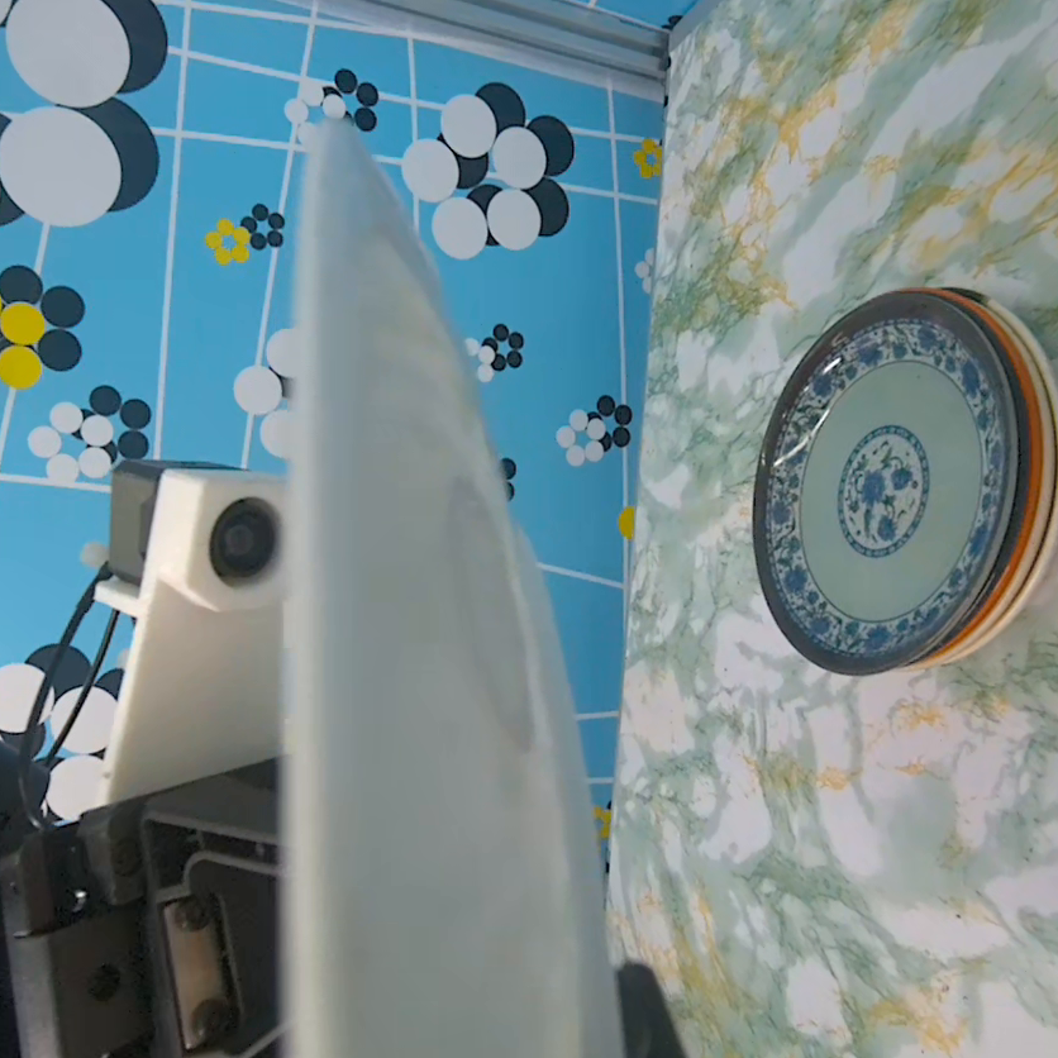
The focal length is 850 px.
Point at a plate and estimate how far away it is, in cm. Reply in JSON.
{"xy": [889, 465], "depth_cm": 35.1}
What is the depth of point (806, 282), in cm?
45.7
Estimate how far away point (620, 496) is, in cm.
73.2
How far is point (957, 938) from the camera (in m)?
0.334
